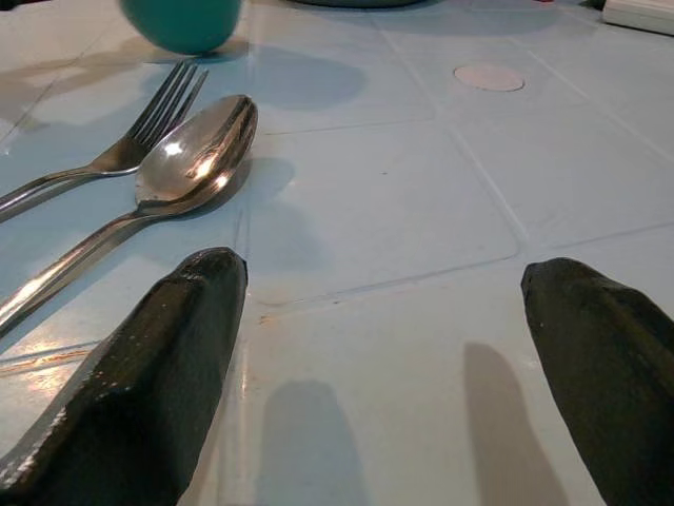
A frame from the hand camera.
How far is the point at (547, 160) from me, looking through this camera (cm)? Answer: 21.0
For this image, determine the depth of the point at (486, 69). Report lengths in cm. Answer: 30.1
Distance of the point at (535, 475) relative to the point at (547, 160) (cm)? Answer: 15.7
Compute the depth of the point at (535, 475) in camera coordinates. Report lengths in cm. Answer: 10.0
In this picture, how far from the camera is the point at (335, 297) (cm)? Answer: 13.8
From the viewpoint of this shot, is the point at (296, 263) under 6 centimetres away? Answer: no
